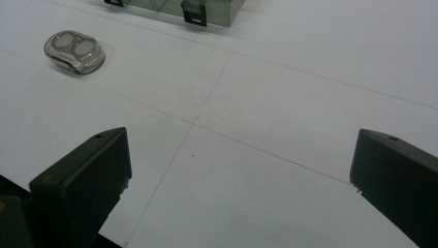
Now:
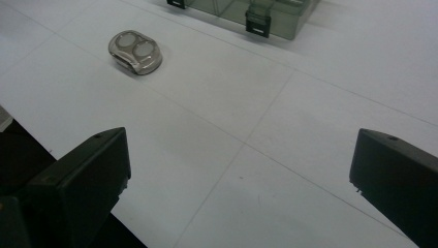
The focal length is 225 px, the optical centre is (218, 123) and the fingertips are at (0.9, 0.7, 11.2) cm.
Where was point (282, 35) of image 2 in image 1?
[219, 23]
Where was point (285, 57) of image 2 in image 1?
[224, 42]
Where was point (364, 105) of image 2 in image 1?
[296, 76]
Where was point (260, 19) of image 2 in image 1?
[196, 8]
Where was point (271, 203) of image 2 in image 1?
[222, 173]
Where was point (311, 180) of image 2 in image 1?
[257, 147]
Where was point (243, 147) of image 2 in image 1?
[192, 127]
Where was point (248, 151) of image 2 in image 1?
[197, 130]
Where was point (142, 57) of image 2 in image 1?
[82, 55]
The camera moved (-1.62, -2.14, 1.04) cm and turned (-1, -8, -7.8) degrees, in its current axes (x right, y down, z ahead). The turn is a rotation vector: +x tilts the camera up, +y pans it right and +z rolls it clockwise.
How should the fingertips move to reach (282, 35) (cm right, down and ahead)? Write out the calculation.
Same point in image 1: (219, 23)
Lens distortion: small
With the camera's turn undone = (219, 23) rotated by (1, 8, 7.8) degrees = (265, 20)
Disparity in x = 265 - 282 = -17 px
Pixels from centre = 265 - 218 = 47 px
Depth = (focal length · move right - pixels from centre · move ahead) / disparity = (225 · (-1.62) - 47 · 1.04) / (-17) = (-364.5 - 48.88) / (-17) = -413.38 / (-17) = 24.3 cm
Right of the camera = (x - centre x) · depth / focal length = (282 - 218) · 24.3 / 225 = 6.9 cm
Down from the camera = (y - centre y) · depth / focal length = (35 - 123) · 24.3 / 225 = -9.5 cm
From the fingertips = (right, down, depth) - fingertips = (6.9, -9.5, 24.3) - (0.9, 0.7, 11.2) = (6.0, -10.2, 13.1) cm
Between the fingers? no
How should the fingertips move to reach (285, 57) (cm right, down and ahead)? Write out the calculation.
Same point in image 1: (224, 42)
Lens distortion: small
With the camera's turn undone = (224, 42) rotated by (1, 8, 7.8) degrees = (267, 40)
Disparity in x = 267 - 285 = -18 px
Pixels from centre = 267 - 218 = 49 px
Depth = (focal length · move right - pixels from centre · move ahead) / disparity = (225 · (-1.62) - 49 · 1.04) / (-18) = (-364.5 - 50.96) / (-18) = -415.46 / (-18) = 23.1 cm
Right of the camera = (x - centre x) · depth / focal length = (285 - 218) · 23.1 / 225 = 6.9 cm
Down from the camera = (y - centre y) · depth / focal length = (57 - 123) · 23.1 / 225 = -6.8 cm
From the fingertips = (right, down, depth) - fingertips = (6.9, -6.8, 23.1) - (0.9, 0.7, 11.2) = (6.0, -7.5, 11.9) cm
Between the fingers? no
